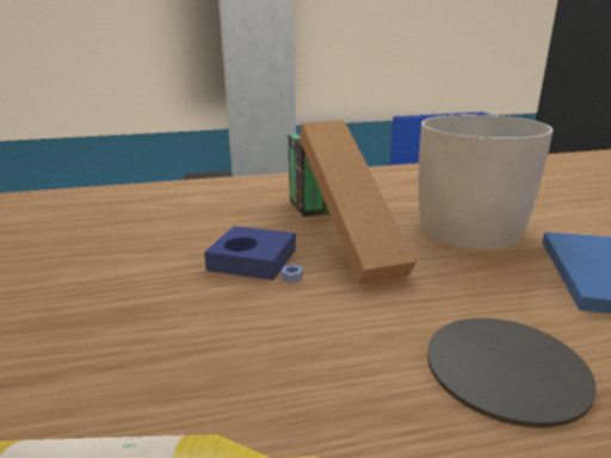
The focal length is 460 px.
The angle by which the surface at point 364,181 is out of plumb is 63°.
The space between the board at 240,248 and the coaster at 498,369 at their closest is 5.4 inches.
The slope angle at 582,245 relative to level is 0°.
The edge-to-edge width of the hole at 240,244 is 1.2 inches.
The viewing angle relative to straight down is 67°.
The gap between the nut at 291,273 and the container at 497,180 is 5.8 inches.
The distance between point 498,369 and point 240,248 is 9.4 inches.
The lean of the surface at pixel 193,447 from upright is 76°.
